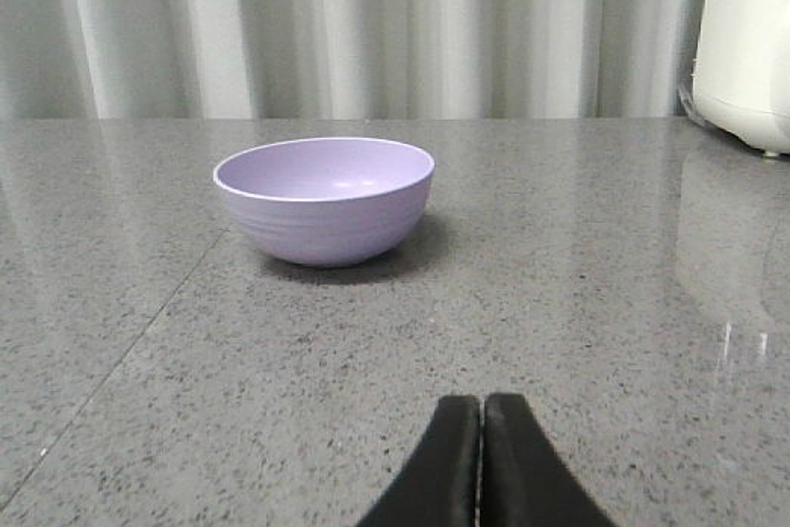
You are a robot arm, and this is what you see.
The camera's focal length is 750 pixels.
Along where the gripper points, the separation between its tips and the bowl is 29.0 cm.
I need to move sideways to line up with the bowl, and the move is 8.5 cm to the left.
